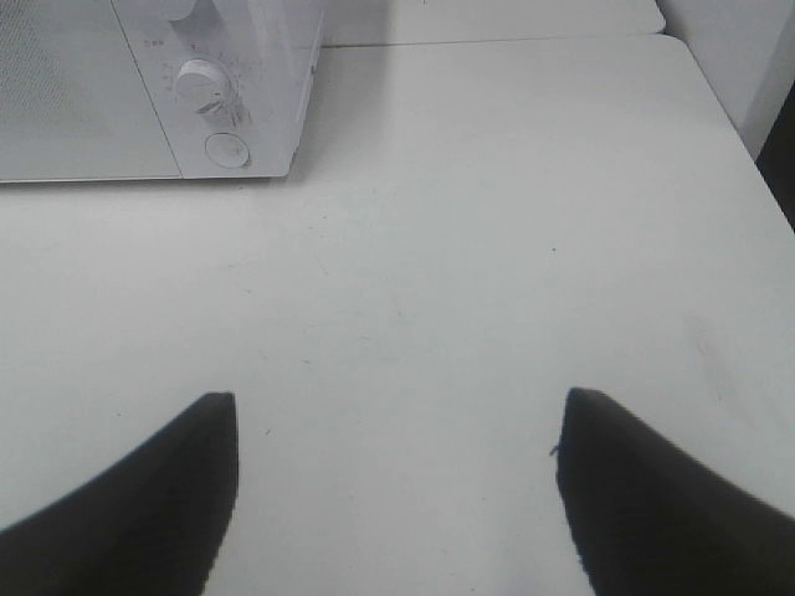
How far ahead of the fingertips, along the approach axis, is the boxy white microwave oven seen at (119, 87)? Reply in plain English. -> Still 39.1 centimetres.
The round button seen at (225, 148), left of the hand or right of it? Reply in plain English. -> Left, as far as I can tell.
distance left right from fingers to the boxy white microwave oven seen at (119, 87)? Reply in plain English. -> Roughly 19.9 centimetres to the left.
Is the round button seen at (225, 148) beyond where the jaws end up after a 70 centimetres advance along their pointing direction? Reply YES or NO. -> NO
